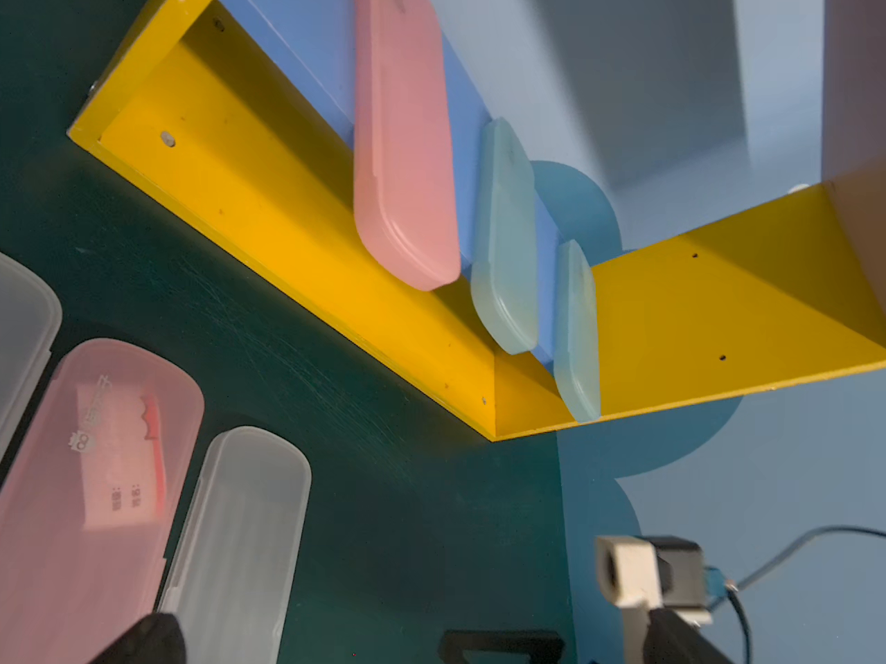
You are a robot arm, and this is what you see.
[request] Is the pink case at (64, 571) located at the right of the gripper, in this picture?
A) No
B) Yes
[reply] A
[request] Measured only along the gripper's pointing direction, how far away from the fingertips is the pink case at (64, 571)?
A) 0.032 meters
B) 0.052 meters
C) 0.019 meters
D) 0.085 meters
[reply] D
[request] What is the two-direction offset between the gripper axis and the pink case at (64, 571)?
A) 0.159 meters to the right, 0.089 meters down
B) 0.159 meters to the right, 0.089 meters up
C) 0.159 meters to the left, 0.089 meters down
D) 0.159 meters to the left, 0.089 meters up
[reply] C
